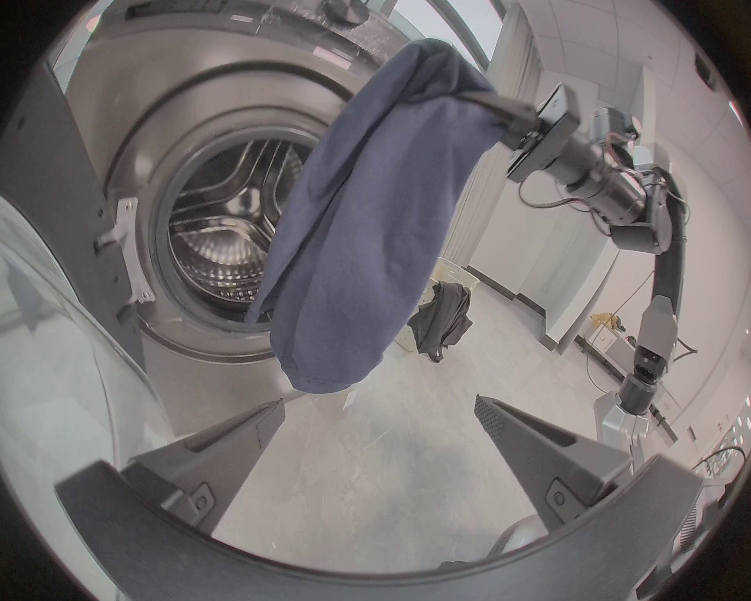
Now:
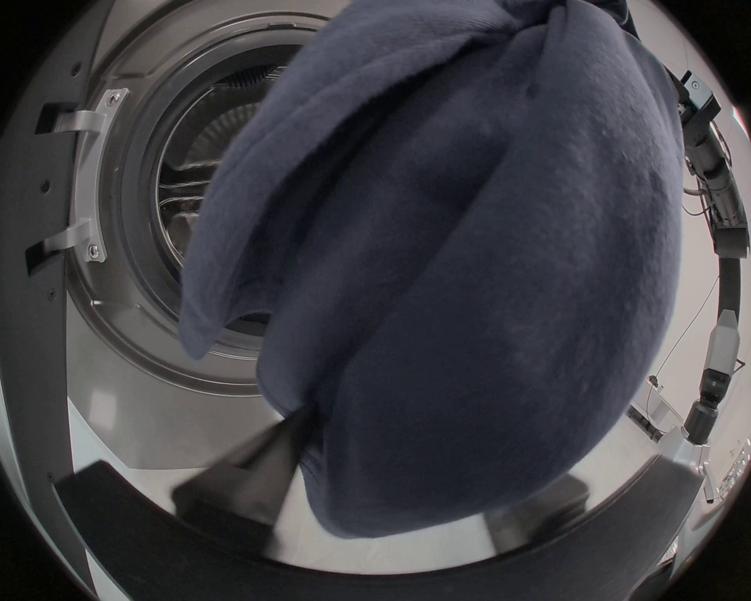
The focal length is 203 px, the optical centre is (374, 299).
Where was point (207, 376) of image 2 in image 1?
[227, 353]
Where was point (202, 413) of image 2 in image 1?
[226, 379]
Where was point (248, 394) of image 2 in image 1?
[254, 361]
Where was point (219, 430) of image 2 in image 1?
[237, 390]
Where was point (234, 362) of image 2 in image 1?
[243, 341]
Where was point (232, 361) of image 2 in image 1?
[242, 341]
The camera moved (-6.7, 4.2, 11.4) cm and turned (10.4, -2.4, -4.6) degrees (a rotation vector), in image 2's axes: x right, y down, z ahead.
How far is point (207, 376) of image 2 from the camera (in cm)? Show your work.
Same point in image 1: (227, 353)
Lens distortion: too large to triangulate
Estimated depth ~ 17.6 cm
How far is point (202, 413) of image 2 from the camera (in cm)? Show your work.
Same point in image 1: (226, 379)
Lens distortion: too large to triangulate
Estimated depth ~ 18.6 cm
